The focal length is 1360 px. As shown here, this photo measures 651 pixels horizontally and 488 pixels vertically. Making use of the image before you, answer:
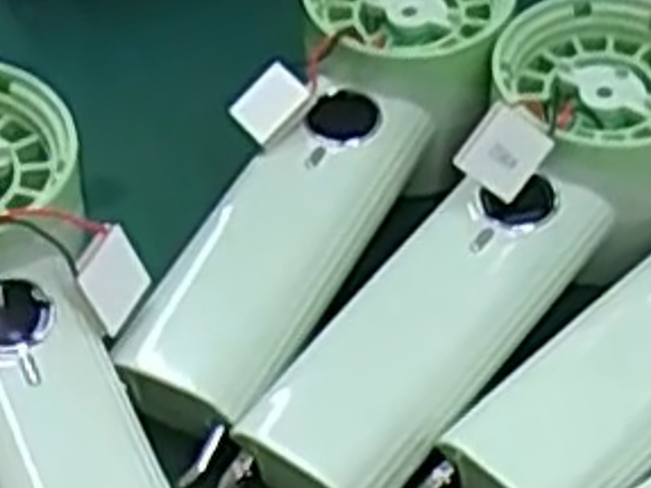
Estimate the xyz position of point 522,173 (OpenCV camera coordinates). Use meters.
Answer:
(0.052, -0.018, 0.356)

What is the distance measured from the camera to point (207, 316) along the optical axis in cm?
34.5

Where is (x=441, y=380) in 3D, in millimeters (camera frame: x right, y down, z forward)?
(29, 34, 334)

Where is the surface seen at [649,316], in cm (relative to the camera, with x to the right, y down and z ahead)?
(8.2, 1.8, 34.2)

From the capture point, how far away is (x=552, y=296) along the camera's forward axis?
361 millimetres

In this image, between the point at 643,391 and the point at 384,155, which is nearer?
the point at 643,391

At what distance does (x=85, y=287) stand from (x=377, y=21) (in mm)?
134

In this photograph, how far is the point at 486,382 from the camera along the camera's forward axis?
0.339 meters

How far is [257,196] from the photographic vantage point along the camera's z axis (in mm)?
369

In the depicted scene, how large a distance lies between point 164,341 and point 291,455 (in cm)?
5.0

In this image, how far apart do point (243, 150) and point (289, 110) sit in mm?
18

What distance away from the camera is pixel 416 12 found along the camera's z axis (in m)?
0.409

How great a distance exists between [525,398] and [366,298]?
0.049 metres

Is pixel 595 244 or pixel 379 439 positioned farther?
pixel 595 244

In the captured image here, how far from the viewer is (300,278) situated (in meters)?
0.354

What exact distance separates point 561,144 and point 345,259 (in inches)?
2.55

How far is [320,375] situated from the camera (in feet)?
1.103

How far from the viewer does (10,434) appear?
0.326m

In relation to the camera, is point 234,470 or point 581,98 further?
point 581,98

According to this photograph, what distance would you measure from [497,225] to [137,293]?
9.6 cm

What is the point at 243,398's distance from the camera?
33.2 centimetres
